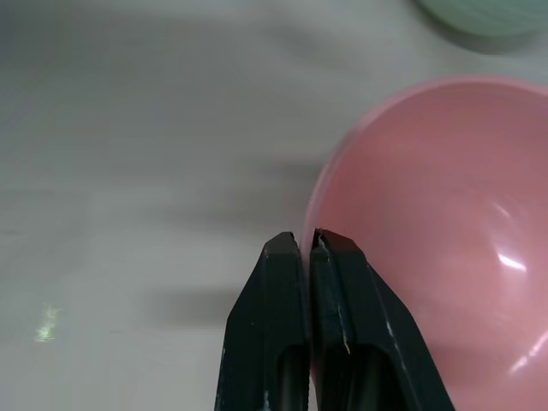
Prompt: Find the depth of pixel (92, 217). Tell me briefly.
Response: 153 mm or so.

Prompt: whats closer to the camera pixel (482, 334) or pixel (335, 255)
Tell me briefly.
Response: That would be pixel (335, 255).

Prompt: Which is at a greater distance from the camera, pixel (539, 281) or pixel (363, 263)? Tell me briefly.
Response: My answer is pixel (539, 281).

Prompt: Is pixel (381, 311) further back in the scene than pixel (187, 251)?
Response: no

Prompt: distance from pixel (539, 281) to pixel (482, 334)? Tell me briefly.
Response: Roughly 32 mm in a straight line.

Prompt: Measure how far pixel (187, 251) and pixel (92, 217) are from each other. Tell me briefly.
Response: Close to 46 mm.

